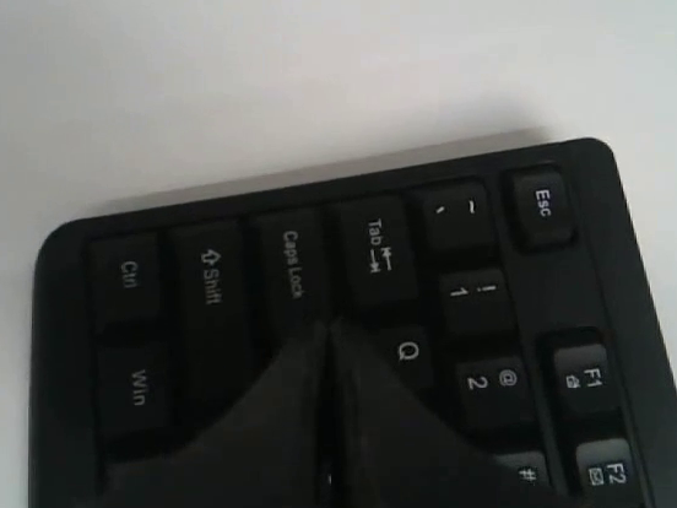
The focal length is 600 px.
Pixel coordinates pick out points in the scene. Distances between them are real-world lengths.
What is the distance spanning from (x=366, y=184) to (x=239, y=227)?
0.104ft

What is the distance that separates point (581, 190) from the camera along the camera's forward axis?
0.141 meters

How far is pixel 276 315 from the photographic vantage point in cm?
13.6

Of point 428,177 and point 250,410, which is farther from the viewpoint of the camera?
point 428,177

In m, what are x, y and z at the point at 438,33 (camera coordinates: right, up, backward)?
(0.028, 0.061, -0.165)

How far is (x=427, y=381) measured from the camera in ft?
0.437

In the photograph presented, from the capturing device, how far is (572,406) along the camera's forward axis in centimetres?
13.2

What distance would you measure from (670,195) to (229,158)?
11.4 centimetres

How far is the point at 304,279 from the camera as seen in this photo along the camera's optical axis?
137 millimetres

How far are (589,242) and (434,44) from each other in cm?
6.8

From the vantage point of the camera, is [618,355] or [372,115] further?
[372,115]

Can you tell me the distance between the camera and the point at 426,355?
13.4 cm

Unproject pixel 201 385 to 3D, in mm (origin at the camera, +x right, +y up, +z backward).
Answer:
(-30, -29, -134)

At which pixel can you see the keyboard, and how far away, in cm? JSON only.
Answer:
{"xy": [211, 282], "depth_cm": 13.8}

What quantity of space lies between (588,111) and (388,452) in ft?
0.413

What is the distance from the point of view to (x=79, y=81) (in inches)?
6.40

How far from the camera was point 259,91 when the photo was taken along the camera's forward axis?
0.534ft

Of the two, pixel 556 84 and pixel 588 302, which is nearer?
pixel 588 302
